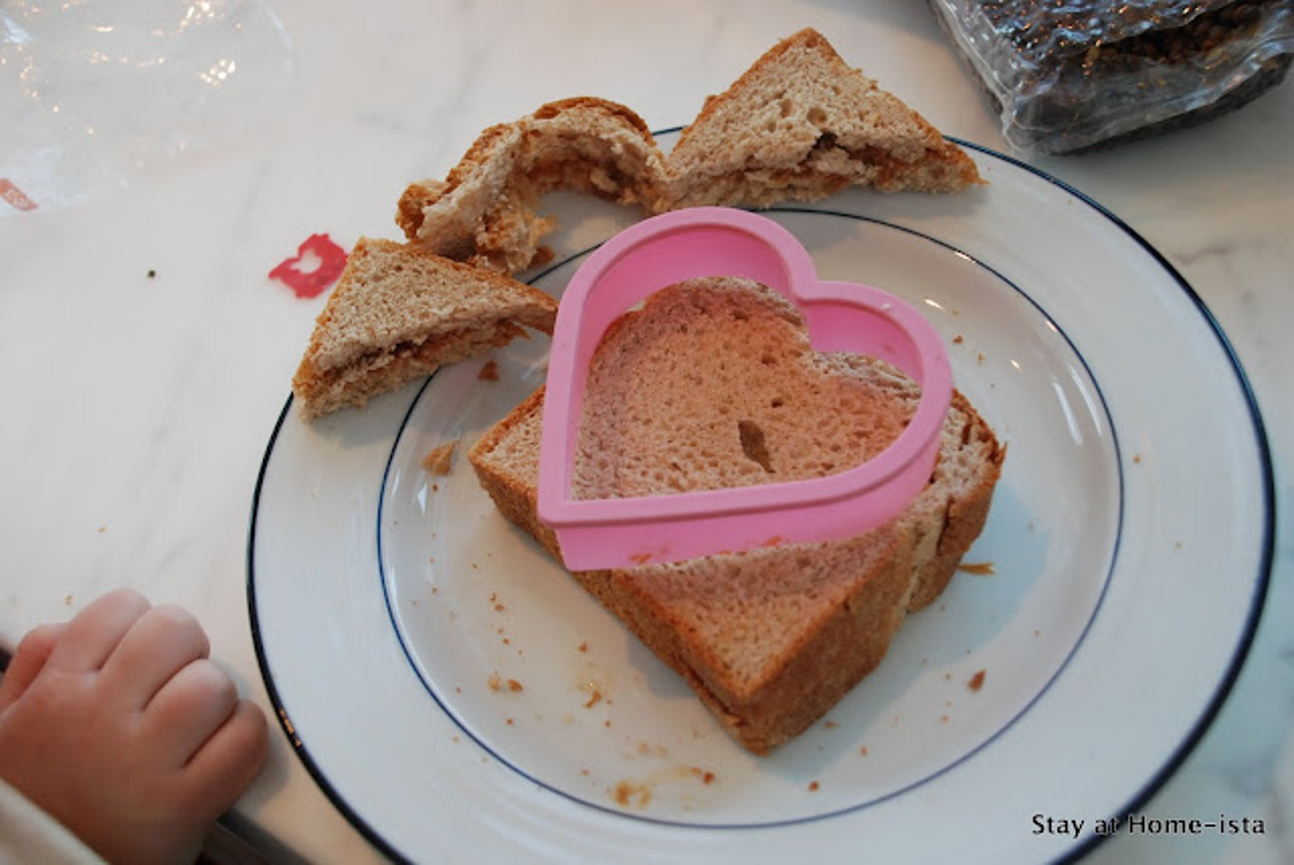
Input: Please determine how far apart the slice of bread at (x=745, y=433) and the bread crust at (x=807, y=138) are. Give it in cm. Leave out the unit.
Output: 8.1
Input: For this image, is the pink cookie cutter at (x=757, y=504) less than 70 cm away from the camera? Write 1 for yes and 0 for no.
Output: 1
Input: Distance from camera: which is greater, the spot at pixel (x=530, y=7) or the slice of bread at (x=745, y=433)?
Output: spot at pixel (x=530, y=7)
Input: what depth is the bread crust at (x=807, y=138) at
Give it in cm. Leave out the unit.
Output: 35.0
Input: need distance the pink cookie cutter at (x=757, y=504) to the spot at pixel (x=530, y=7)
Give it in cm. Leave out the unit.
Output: 23.6
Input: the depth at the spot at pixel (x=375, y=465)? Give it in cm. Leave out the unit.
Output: 34.2
